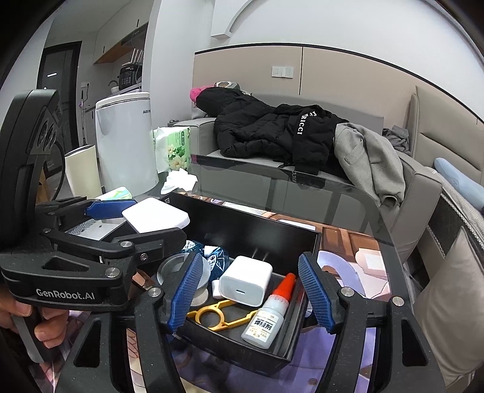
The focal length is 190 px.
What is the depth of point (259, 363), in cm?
8.3
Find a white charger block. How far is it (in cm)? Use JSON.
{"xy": [245, 280], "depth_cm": 15.4}
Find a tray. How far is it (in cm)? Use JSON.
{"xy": [257, 227], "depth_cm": 18.2}
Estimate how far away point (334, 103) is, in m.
1.109
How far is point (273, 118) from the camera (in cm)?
97.1
